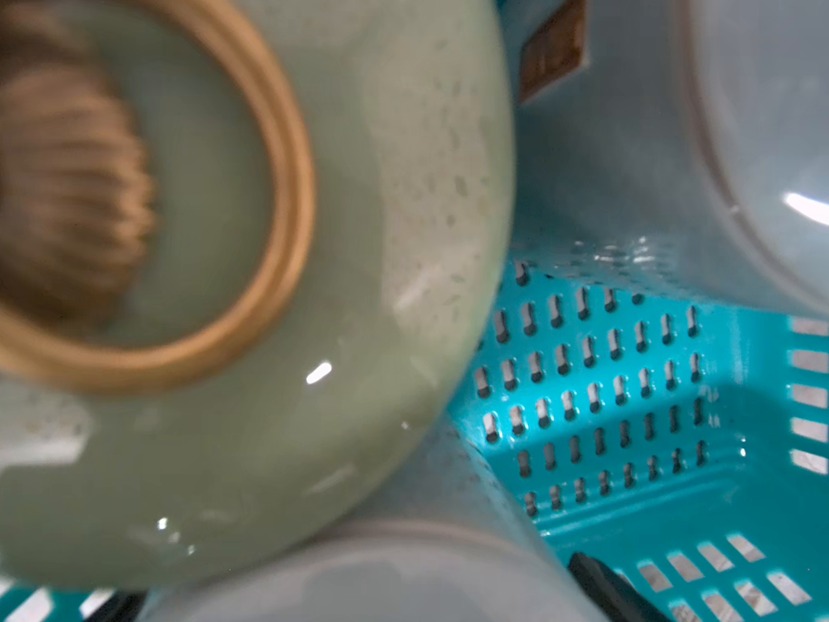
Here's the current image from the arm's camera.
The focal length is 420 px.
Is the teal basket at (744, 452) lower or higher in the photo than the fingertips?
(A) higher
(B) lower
(A) higher
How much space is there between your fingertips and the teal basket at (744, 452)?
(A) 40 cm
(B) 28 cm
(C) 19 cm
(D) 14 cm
(D) 14 cm
